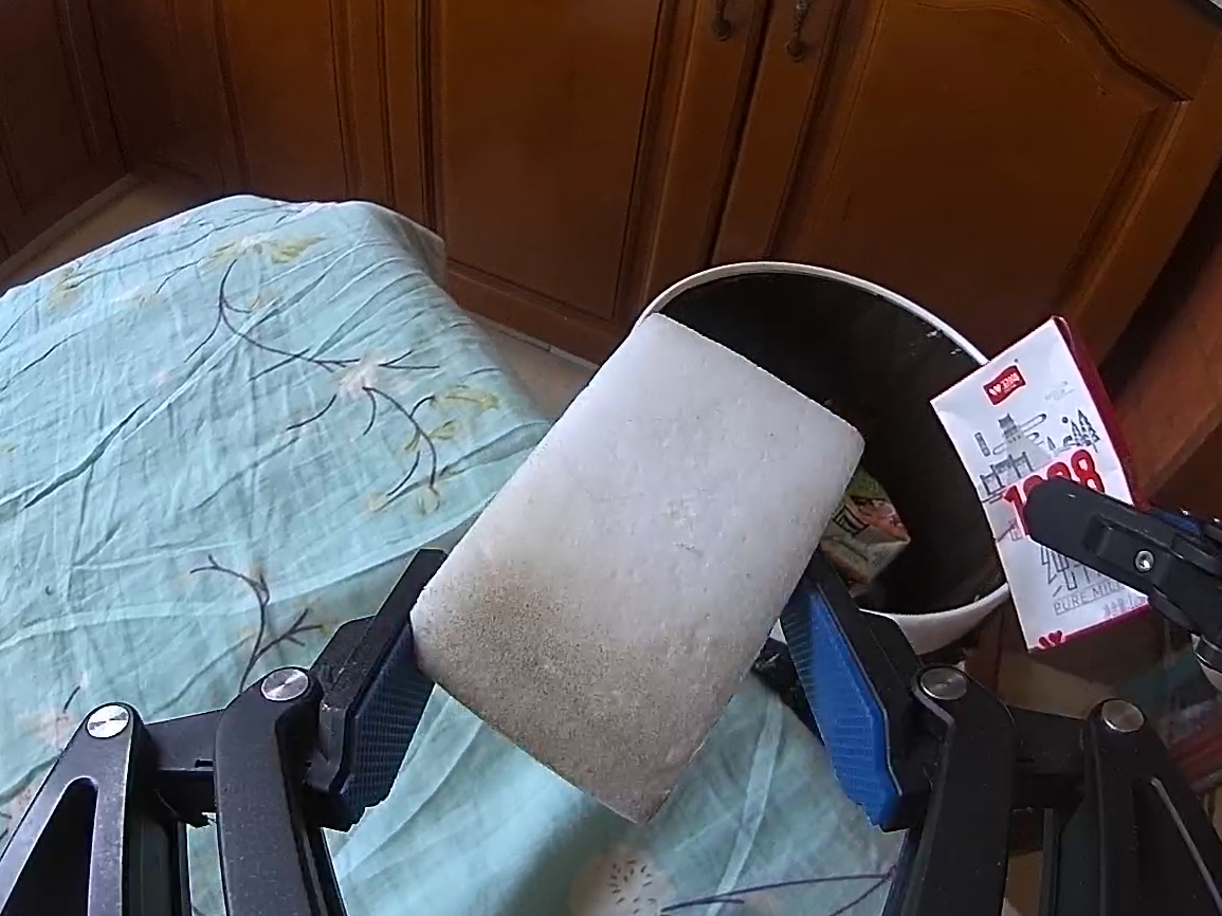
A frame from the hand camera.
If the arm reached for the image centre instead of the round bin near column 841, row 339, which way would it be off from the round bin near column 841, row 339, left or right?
left
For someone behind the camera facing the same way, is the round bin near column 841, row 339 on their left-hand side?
no
